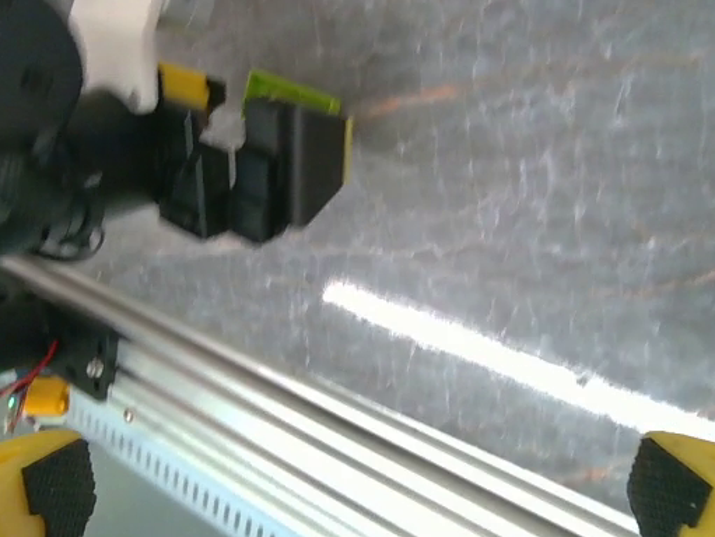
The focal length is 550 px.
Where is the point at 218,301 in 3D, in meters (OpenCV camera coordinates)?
(-0.100, 0.023, 0.395)

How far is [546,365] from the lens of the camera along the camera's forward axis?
0.29 metres

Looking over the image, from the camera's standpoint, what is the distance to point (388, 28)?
298 millimetres

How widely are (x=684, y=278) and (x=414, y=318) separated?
5.47 inches

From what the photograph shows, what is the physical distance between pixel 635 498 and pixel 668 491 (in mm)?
11

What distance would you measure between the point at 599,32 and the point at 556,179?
0.230 feet

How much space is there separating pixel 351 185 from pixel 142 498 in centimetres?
34.8

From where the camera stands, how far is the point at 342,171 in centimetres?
27.1

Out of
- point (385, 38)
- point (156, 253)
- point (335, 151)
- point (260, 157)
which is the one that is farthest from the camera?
point (156, 253)

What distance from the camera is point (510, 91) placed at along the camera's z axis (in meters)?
0.27

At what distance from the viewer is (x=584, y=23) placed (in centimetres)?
25.1

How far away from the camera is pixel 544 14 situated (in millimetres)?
258

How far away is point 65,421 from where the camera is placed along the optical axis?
521 mm

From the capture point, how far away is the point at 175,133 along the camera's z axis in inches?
9.10

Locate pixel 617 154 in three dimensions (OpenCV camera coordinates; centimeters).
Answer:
(12.2, -5.4, 25.4)

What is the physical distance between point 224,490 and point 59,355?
0.19 meters

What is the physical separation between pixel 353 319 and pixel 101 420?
29.0 centimetres

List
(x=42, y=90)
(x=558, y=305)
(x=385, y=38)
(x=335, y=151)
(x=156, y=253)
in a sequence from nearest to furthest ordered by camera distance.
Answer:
(x=42, y=90) → (x=335, y=151) → (x=558, y=305) → (x=385, y=38) → (x=156, y=253)

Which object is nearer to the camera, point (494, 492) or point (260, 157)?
point (260, 157)

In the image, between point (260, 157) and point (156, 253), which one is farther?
point (156, 253)

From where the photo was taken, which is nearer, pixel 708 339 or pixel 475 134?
pixel 708 339

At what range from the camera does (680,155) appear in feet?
0.79

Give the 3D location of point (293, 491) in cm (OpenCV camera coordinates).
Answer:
(-4.6, 15.8, 39.2)
